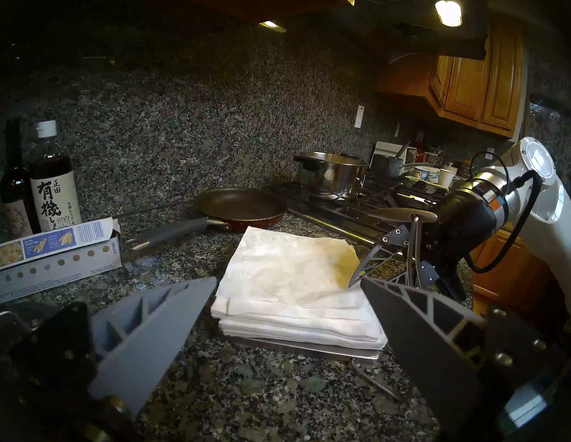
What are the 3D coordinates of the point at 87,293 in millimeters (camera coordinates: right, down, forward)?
(-254, 93, 248)

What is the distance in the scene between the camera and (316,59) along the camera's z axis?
29.07 inches

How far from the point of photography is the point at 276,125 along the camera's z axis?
0.709 metres

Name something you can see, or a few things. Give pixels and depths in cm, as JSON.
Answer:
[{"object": "flat metal plate", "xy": [313, 349], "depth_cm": 21.7}]

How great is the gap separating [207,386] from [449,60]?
2234mm

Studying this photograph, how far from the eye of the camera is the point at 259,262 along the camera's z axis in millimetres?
285

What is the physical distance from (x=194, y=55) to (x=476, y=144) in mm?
2478

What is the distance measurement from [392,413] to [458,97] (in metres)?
2.132

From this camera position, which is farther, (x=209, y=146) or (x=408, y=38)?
(x=408, y=38)

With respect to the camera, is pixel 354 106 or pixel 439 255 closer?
pixel 439 255

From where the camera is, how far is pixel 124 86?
1.197ft

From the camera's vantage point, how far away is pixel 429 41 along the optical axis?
0.787m

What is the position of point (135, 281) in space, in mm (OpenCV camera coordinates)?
(-204, 83, 285)

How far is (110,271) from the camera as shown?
294 millimetres

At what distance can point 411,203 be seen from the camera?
29.01 inches

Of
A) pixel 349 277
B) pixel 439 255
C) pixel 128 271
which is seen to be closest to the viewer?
pixel 439 255

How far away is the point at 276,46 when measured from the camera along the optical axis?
23.27 inches

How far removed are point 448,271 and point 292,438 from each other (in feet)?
0.730
